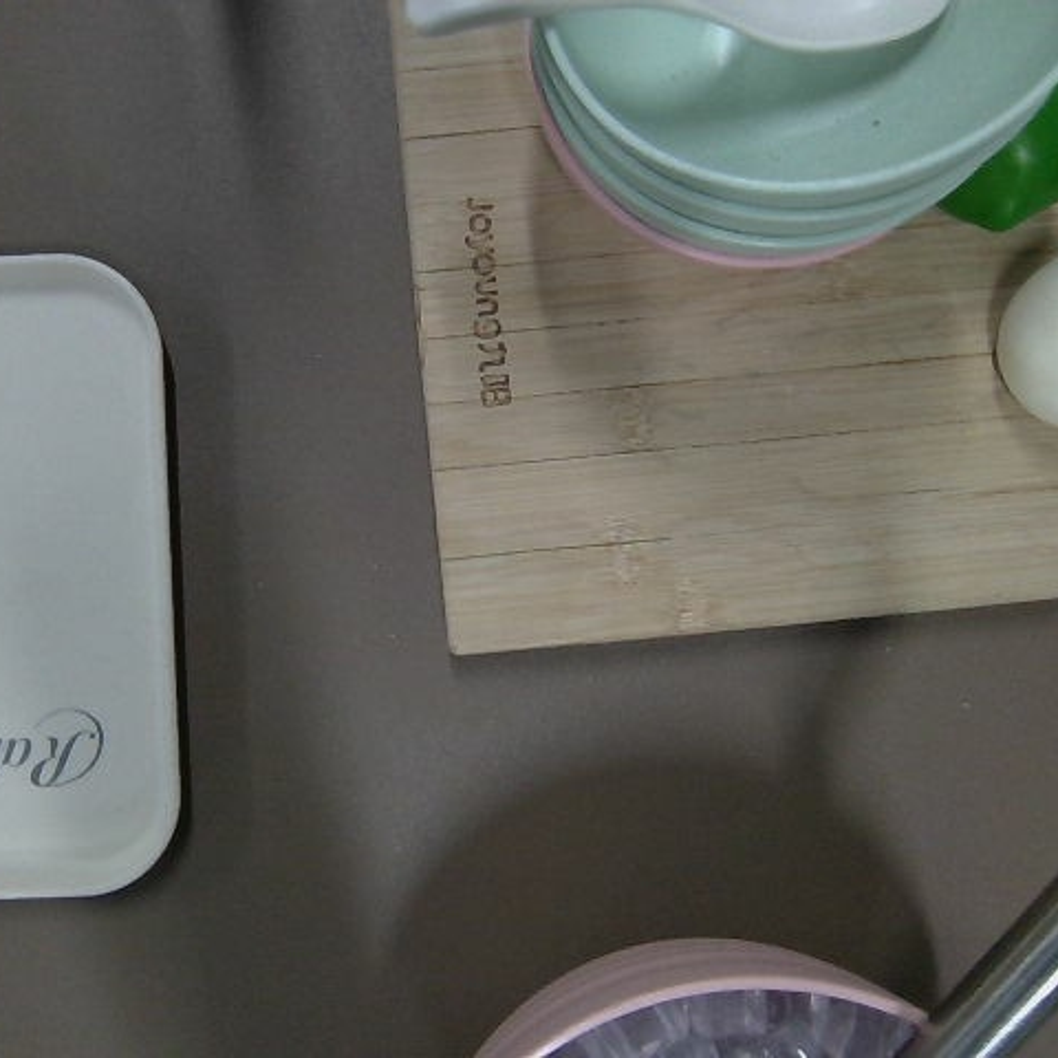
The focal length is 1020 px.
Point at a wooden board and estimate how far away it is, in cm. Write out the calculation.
Position in the image: (715, 417)
Edges: (422, 344), (1013, 292)
Apparent size = √((1013 - 422)² + (344 - 292)²) = 593 px
Physical size ≈ 20.2 cm
Depth = focal length × physical size / apparent size = 1020 × 20.2 / 593 = 34.7 cm
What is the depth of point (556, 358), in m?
0.347
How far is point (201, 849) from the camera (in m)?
0.368
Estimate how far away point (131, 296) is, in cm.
36.1
